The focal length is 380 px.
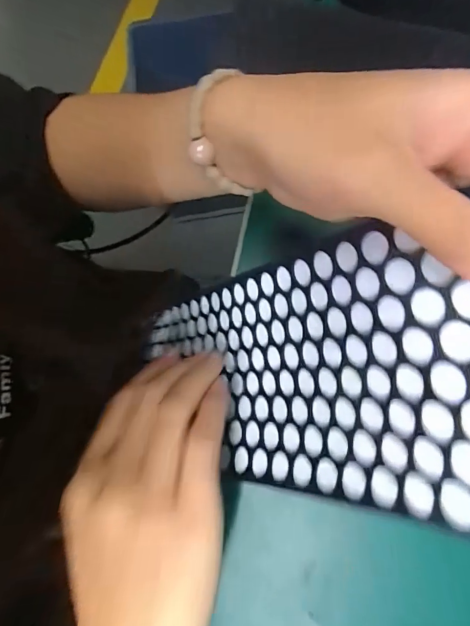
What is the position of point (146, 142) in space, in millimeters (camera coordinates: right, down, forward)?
(-41, -82, 176)

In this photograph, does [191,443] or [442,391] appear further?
[191,443]

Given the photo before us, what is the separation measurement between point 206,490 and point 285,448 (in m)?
0.04

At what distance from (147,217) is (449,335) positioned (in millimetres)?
250

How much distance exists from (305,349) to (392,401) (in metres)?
0.05

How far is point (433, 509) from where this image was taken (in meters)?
0.13

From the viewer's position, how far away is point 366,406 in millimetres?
150

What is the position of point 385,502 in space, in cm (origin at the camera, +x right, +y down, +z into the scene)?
(5.5, 6.5, 14.6)

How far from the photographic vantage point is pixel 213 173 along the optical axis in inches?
6.09

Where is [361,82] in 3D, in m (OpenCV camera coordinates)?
(0.038, -0.069, 0.101)

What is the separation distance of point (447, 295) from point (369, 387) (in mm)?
48

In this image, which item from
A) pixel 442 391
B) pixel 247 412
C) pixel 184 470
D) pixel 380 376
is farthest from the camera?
pixel 247 412

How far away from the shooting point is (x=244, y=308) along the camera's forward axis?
0.697 feet

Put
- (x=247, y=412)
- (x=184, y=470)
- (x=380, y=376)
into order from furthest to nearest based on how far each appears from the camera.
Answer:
(x=247, y=412) > (x=184, y=470) > (x=380, y=376)

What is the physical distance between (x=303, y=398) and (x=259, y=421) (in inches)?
1.36

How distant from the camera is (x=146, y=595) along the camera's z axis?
7.12 inches

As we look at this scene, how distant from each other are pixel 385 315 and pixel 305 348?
0.05 m

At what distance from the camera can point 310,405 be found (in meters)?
0.18

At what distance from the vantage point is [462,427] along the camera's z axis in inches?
4.65

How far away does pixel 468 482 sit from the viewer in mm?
119

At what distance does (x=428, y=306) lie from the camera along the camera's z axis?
12.1cm

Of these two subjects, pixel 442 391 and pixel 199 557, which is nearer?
pixel 442 391
